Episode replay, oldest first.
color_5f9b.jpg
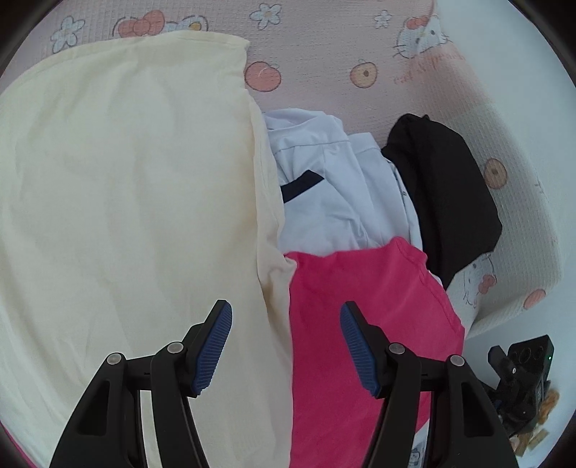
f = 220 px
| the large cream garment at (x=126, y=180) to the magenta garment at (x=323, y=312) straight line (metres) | 0.196 |
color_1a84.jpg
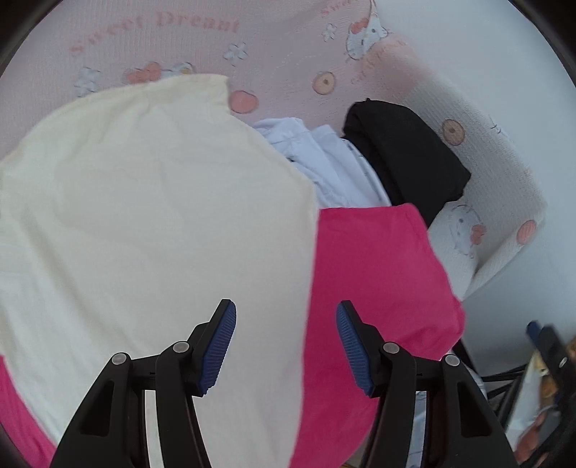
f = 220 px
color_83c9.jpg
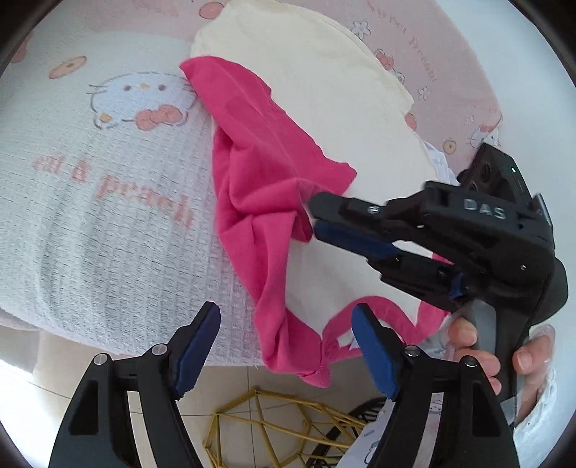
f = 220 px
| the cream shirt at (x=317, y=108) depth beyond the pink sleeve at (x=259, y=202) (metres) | 0.128 |
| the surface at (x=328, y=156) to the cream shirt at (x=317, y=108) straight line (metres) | 0.090 |
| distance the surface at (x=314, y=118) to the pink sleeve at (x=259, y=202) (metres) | 0.188 |
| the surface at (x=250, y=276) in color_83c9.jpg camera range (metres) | 0.132 |
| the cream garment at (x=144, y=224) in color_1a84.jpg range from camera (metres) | 0.211 |
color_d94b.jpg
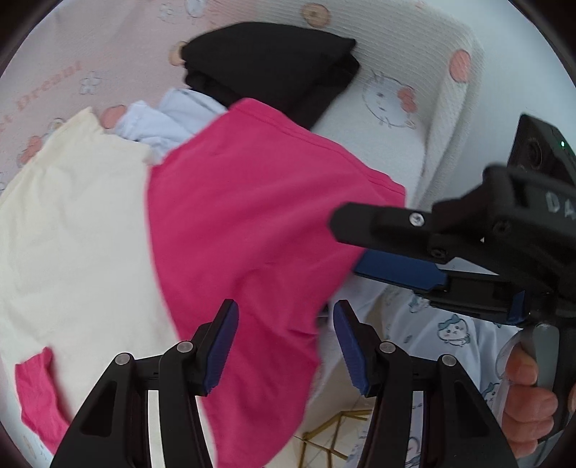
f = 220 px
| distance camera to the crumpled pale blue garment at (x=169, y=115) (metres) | 0.248 |
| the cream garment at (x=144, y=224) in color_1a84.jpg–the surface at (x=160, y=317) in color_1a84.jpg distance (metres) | 0.107 |
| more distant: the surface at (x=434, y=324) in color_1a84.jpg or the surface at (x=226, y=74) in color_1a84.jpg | surface at (x=226, y=74) in color_1a84.jpg |
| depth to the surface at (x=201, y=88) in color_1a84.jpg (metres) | 0.303 |
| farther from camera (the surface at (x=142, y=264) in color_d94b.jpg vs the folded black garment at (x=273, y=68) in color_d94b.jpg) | folded black garment at (x=273, y=68) in color_d94b.jpg |
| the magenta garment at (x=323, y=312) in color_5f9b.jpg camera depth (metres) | 0.150 |
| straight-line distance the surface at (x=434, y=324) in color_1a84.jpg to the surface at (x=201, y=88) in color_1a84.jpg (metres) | 0.491 |
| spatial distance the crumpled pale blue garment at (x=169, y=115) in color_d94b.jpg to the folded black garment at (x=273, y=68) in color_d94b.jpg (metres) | 0.158 |
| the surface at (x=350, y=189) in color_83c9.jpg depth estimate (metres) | 0.237 |
